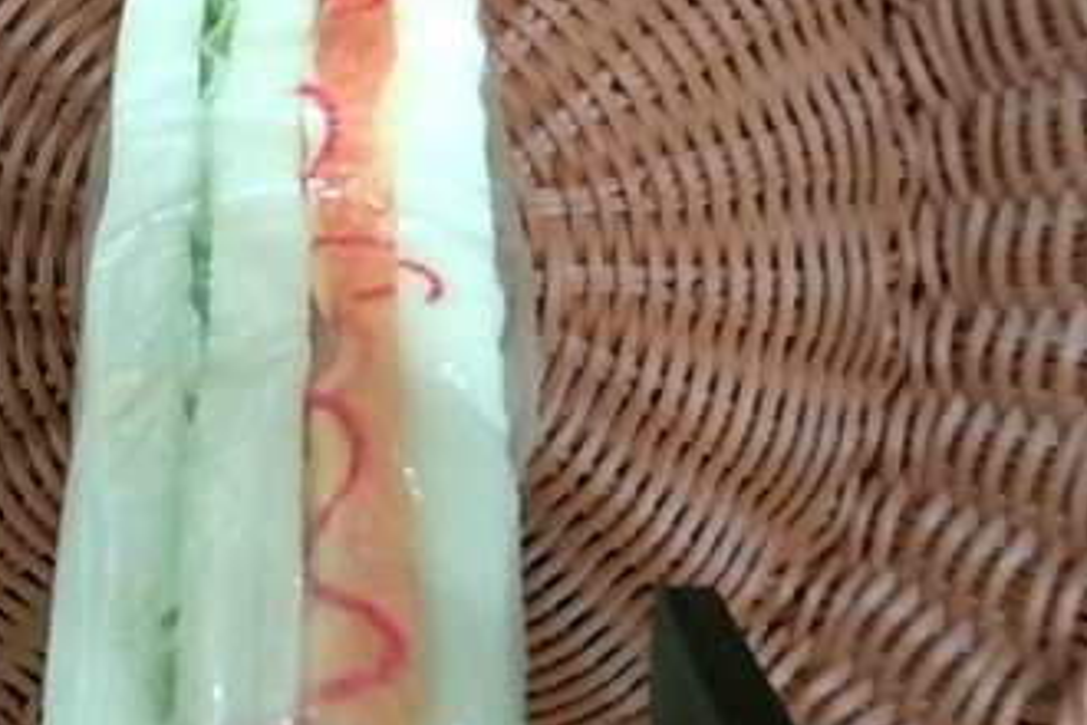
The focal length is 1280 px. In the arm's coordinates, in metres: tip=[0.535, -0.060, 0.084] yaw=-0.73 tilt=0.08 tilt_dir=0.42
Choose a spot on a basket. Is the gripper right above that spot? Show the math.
Basket: pixel (874, 4)
Going straight down, the gripper lands at: (286, 604)
Gap right in the image ≈ 0.104 m
Gap up in the image ≈ 0.078 m
Image right, in the arm's axes = (cos(yaw), sin(yaw)) = (cos(-0.73), sin(-0.73)) = (0.745, -0.667)
Image up, in the arm's axes = (-sin(yaw), cos(yaw)) = (0.667, 0.745)
Move = gap right × image right + gap up × image up = 0.104 × (0.745, -0.667) + 0.078 × (0.667, 0.745) = (0.130, -0.011) m
Target = tip + move = (0.535, -0.060) + (0.130, -0.011) = (0.665, -0.071) m
Length of the move = √(0.130² + (-0.011)²) = 0.130 m
Lined up (within 0.02 m)? 0.130 ≥ 0.02, so no
